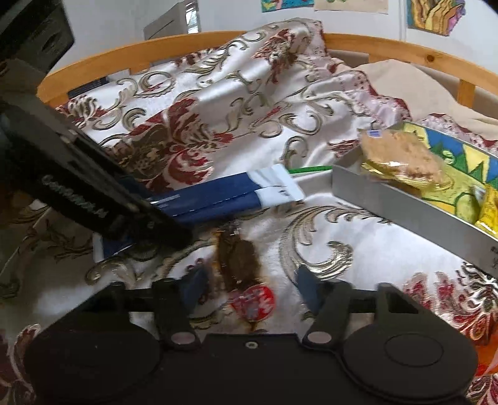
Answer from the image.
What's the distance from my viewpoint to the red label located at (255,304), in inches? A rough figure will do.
about 6 inches
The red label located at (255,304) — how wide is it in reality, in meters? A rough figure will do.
about 0.03 meters
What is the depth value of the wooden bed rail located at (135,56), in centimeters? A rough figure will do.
about 36 centimeters
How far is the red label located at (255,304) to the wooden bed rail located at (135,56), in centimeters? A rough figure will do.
about 51 centimeters
